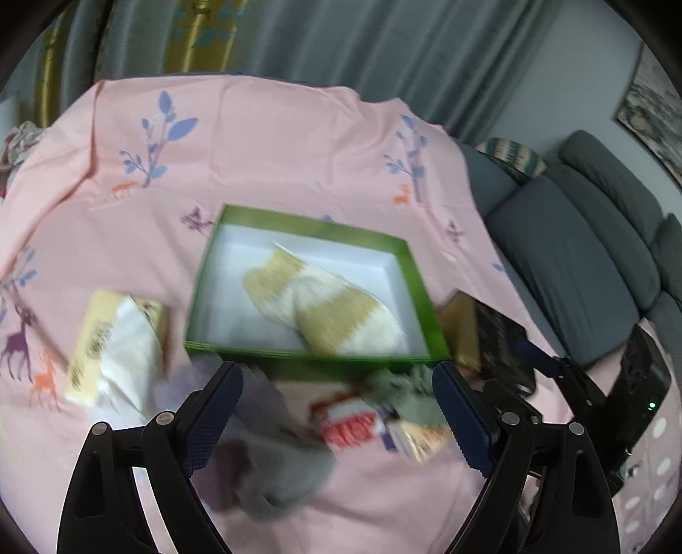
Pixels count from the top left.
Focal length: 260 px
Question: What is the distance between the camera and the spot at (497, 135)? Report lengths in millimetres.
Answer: 1067 millimetres

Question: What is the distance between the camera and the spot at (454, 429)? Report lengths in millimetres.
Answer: 82 millimetres

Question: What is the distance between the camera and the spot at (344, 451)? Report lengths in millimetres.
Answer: 232 millimetres

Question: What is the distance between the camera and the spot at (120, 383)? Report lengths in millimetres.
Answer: 151 millimetres

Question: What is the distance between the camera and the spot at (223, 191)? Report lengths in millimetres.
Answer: 418 millimetres

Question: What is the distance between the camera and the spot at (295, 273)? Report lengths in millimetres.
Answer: 342 millimetres

